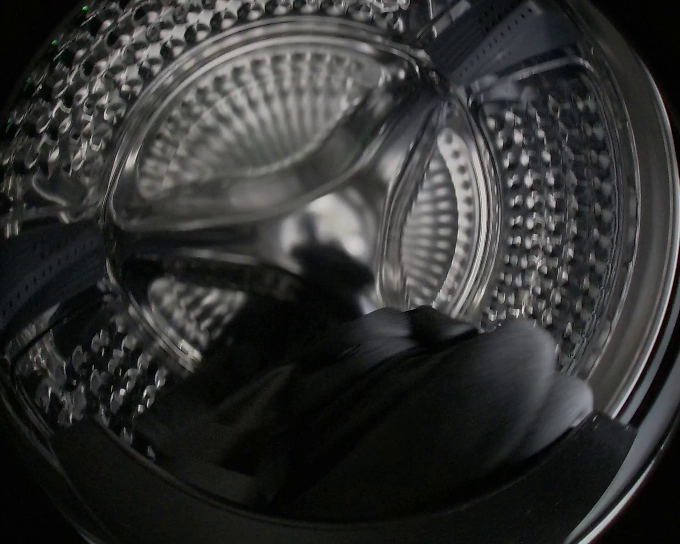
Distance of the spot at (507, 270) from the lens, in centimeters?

20.9 cm

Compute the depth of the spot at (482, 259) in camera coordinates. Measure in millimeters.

246 mm

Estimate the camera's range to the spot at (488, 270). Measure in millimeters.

240 mm

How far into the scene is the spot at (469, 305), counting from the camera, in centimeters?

25.7 cm

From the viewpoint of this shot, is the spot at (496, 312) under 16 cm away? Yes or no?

no

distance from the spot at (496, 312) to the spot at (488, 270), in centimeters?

6.7 cm

